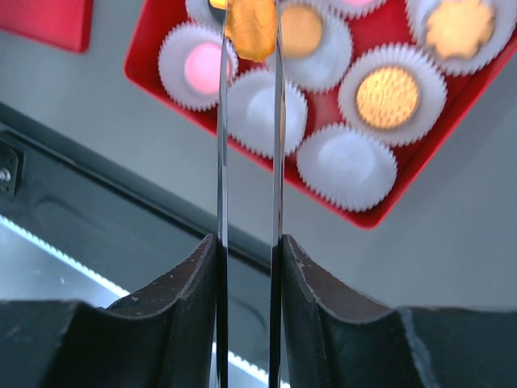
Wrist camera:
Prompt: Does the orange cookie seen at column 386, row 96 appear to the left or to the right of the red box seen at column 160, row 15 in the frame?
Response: right

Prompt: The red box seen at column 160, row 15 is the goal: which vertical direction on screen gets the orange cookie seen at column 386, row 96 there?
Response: up

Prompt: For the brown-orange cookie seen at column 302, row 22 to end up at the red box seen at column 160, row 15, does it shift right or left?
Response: left

